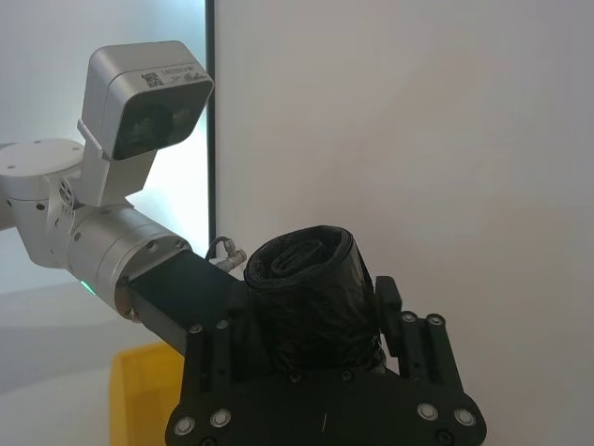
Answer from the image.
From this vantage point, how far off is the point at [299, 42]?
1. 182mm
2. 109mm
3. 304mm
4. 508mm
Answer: 4. 508mm
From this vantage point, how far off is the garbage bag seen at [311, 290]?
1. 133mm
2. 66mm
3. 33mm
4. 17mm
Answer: 1. 133mm
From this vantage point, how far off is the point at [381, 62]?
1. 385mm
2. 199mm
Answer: 1. 385mm
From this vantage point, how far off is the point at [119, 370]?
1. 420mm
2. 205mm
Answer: 1. 420mm
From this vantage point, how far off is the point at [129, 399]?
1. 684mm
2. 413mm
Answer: 2. 413mm
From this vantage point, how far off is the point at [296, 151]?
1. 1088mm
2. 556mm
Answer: 2. 556mm
